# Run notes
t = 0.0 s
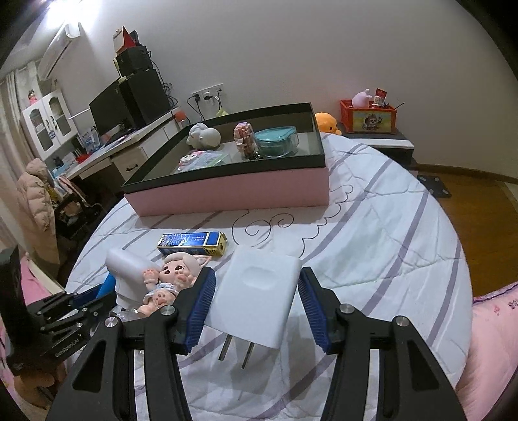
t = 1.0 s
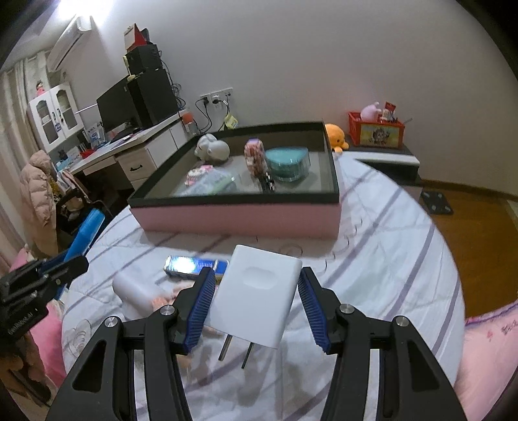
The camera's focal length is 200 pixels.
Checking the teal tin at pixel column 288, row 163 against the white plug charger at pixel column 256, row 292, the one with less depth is the white plug charger.
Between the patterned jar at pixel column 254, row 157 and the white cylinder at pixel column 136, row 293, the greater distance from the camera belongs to the patterned jar.
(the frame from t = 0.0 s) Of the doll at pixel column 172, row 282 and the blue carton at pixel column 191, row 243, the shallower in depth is the doll.
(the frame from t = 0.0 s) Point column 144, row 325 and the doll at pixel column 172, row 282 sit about 2.9 inches from each other.
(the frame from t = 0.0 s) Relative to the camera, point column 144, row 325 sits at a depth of 2.7 inches.
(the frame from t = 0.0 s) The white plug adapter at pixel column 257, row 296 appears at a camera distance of 3.7 inches.
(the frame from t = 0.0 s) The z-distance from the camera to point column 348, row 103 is 39.4 inches.
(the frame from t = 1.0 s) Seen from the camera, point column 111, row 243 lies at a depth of 11.0 inches.
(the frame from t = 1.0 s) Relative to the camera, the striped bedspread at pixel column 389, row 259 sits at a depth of 6.5 inches.
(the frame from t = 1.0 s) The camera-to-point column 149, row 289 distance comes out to 6.1 inches.
